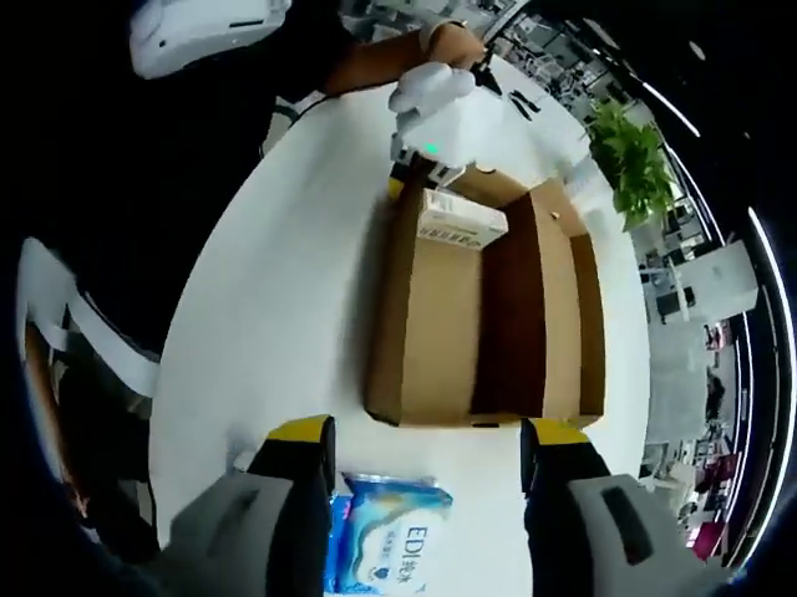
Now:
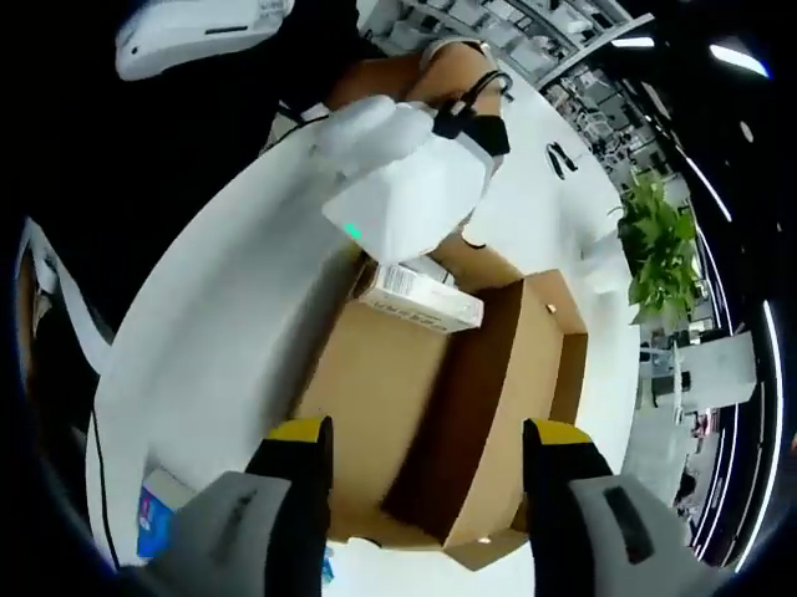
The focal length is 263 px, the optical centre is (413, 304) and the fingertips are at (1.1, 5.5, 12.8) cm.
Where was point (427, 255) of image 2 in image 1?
[449, 186]
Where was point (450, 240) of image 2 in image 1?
[467, 170]
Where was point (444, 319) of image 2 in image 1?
[479, 232]
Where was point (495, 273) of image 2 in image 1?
[506, 190]
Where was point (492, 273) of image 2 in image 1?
[504, 190]
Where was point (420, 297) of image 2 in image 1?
[461, 211]
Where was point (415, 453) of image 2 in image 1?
[483, 357]
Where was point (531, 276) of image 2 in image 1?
[534, 189]
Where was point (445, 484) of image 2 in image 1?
[523, 377]
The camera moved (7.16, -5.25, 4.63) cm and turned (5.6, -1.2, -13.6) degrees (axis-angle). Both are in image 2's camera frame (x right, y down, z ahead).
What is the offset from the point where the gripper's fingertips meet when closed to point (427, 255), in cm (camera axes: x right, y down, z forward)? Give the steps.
In image 1: (449, 186)
Lens distortion: too large to triangulate
Depth by eye ~ 29.4 cm
Right of the camera = (x - centre x) * depth / focal length = (427 - 413) * 29.4 / 263 = 1.6 cm
Down from the camera = (y - centre y) * depth / focal length = (255 - 304) * 29.4 / 263 = -5.5 cm
Offset = (right, down, depth) - fingertips = (1.6, -5.5, 29.4) - (1.1, 5.5, 12.8) = (0.5, -11.0, 16.6) cm
Between the fingers? no
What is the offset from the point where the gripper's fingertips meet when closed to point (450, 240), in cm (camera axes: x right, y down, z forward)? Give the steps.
In image 1: (467, 170)
Lens distortion: too large to triangulate
Depth by eye ~ 25.9 cm
Right of the camera ~ 3.7 cm
Down from the camera ~ -6.5 cm
Offset = (right, down, depth) - fingertips = (3.7, -6.5, 25.9) - (1.1, 5.5, 12.8) = (2.6, -12.0, 13.1) cm
Between the fingers? no
